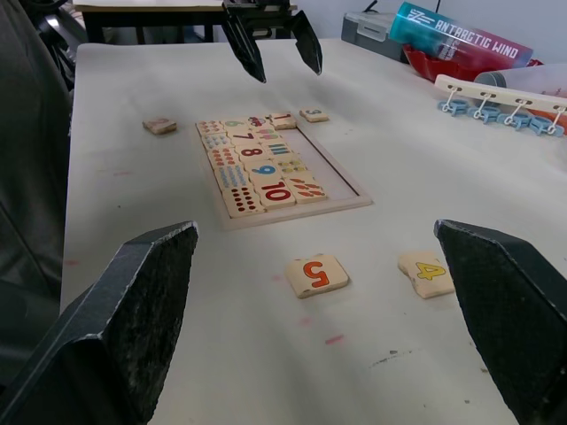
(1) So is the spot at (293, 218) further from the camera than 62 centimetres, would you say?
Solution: no
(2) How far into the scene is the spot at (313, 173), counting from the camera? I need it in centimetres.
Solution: 33.0 centimetres
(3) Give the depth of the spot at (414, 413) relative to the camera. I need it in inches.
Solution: 6.3 inches
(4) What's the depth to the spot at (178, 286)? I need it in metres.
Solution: 0.086 metres
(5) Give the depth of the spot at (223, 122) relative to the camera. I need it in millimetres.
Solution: 404 millimetres
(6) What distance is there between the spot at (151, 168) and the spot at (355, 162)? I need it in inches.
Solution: 7.9 inches
